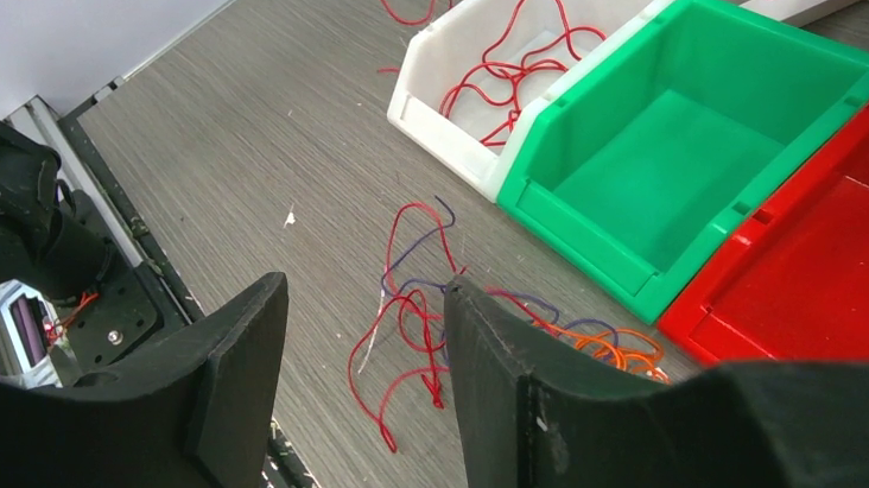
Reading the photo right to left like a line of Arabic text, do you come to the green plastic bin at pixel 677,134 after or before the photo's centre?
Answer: before
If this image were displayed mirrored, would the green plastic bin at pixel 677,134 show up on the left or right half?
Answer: left
